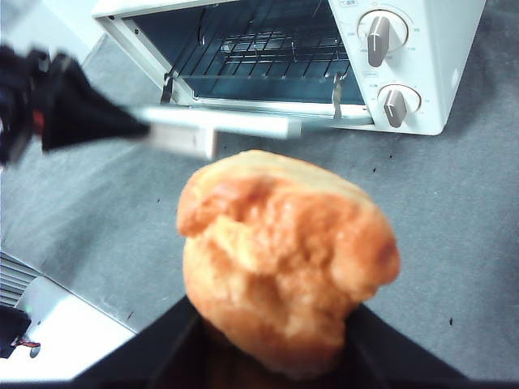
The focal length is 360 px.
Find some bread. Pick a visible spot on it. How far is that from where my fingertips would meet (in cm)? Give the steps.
Where the fingertips would meet: at (268, 281), depth ≈ 12.3 cm
Bread: at (284, 259), depth ≈ 7.6 cm
Ahead = object depth - fingertip depth = 7.6 - 12.3 = -4.7 cm
Right of the fingertips ≈ 0.3 cm
Down from the fingertips ≈ -1.6 cm
Straight-line distance = √(ahead² + right² + down²) = √((-4.7)² + 0.3² + (-1.6)²) = 5.0 cm
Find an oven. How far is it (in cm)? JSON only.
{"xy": [438, 73], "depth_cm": 28.7}
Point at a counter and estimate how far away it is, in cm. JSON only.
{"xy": [454, 211], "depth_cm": 33.4}
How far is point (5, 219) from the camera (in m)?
0.681
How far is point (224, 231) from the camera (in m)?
0.080
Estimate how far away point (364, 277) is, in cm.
7.6
